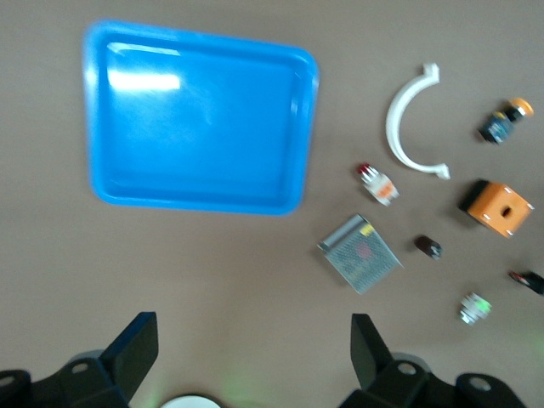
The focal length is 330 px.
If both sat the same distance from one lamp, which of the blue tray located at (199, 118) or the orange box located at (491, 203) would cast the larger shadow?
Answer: The blue tray.
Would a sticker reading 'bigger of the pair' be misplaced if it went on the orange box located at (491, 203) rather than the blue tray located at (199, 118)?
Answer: Yes.
